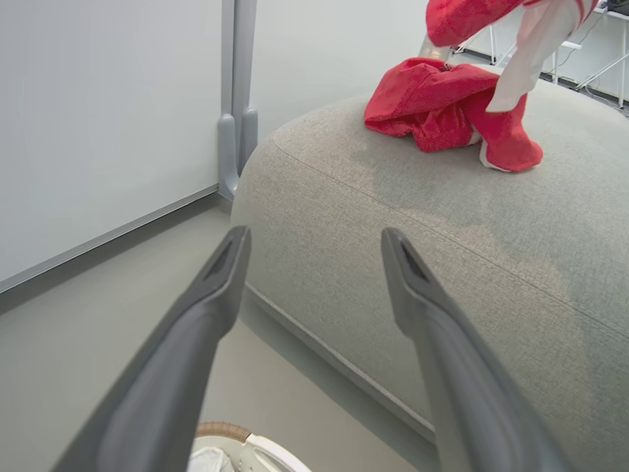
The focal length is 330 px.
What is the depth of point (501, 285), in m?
0.289
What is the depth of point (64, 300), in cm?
53.6
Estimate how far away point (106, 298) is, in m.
0.555
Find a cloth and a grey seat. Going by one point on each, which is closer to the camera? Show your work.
Cloth: at (432, 95), depth ≈ 34.8 cm
Grey seat: at (554, 245), depth ≈ 29.7 cm
Compare the depths: 29.7 < 34.8
Closer to the camera: grey seat
